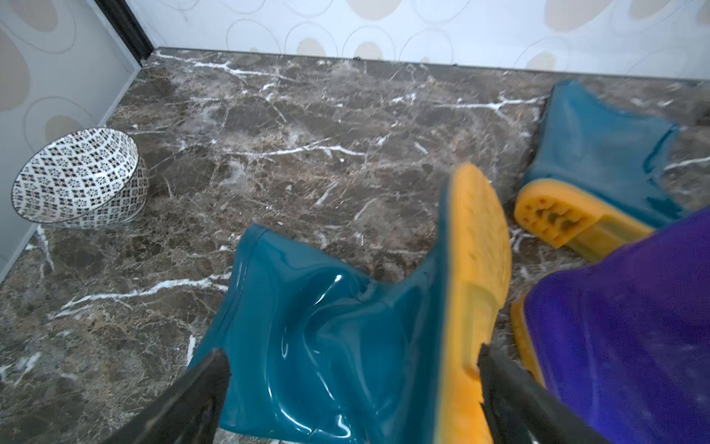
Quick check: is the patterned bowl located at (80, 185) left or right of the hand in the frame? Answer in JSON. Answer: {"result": "left"}
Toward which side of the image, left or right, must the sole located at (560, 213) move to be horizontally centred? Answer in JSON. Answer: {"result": "left"}
